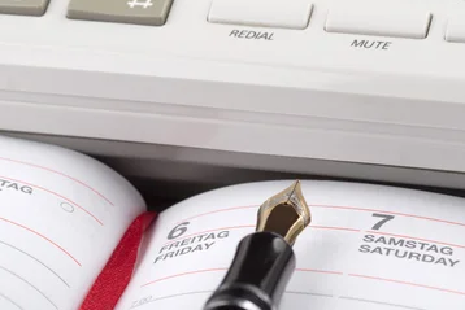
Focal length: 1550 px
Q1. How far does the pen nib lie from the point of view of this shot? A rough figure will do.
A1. 197 millimetres.

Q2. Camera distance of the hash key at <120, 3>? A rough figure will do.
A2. The camera is 217 millimetres from the hash key at <120, 3>.

